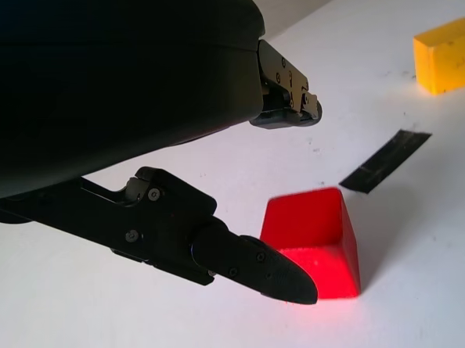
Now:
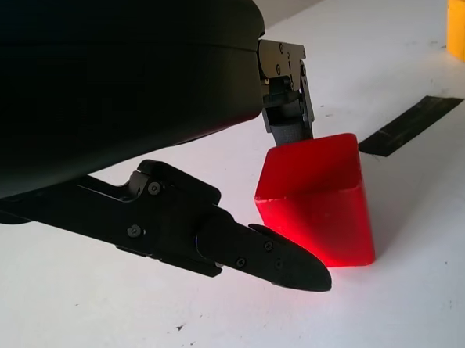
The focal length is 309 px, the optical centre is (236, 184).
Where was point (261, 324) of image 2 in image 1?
out of view
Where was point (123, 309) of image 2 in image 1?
[149, 346]
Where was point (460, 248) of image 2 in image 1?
[428, 280]
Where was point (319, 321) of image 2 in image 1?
out of view
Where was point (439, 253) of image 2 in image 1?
[411, 286]
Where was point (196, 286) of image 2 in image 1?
[211, 322]
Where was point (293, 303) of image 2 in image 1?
[294, 335]
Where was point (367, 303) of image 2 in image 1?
[354, 333]
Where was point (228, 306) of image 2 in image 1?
[240, 340]
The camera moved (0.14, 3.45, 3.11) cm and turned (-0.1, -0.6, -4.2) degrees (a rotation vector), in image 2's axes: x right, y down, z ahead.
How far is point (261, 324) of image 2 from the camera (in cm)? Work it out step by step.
Match in image 1: out of view, so can't triangulate
Depth ≈ 15.6 cm
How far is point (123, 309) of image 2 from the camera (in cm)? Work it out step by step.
Match in image 1: (149, 346)
Lens distortion: small
Corrected for the turn = (149, 346) rotated by (0.1, 0.6, 4.2) degrees = (141, 338)
Parallax in y = 338 − 309 = 29 px
Pixels from centre = 338 − 184 = 154 px
Depth = (focal length × move down − pixels from centre × move ahead) / parallax = (309 × 3.45 − 154 × 3.11) / 29 = (1066.05 − 478.94) / 29 = 587.11 / 29 = 20.2 cm
